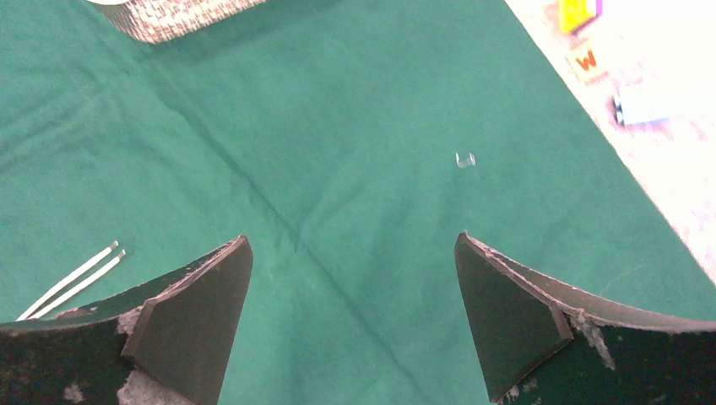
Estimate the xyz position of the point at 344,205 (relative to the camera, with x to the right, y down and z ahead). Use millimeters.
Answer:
(-10, 1, 293)

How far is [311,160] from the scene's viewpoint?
29.1 centimetres

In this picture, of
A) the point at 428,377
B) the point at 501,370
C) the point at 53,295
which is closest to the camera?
the point at 501,370

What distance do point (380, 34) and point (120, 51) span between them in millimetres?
205

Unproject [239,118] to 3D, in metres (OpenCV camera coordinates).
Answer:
(-0.091, -0.066, 0.282)

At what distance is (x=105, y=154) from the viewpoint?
10.19 inches

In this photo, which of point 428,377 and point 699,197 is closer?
point 428,377

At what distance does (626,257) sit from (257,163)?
35.3 centimetres

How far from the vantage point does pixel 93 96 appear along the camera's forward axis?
0.26 metres

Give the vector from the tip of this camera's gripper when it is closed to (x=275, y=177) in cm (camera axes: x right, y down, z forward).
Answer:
(-6.1, -3.7, 13.4)

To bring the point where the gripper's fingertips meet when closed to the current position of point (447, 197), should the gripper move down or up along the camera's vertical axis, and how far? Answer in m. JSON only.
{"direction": "up", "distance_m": 0.022}

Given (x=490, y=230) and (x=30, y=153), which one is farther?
(x=490, y=230)

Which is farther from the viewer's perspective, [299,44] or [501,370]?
[299,44]

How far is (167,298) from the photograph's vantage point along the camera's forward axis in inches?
3.34

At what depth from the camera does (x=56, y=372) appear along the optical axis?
54 millimetres

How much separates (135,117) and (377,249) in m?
0.21

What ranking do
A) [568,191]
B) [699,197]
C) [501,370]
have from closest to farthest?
[501,370] < [568,191] < [699,197]

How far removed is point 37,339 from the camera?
0.164 ft

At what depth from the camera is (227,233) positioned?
271 millimetres

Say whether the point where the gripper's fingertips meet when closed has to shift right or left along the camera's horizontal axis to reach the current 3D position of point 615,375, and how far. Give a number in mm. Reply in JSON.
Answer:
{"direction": "right", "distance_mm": 44}

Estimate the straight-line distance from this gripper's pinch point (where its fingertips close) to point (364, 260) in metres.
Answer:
0.14

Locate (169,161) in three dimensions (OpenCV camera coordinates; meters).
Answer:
(-0.138, -0.031, 0.267)

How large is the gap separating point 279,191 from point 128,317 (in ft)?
0.70

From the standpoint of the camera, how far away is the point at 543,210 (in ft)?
1.09

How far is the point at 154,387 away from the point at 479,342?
96 mm

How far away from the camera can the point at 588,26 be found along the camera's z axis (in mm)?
348

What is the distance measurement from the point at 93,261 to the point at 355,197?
191mm
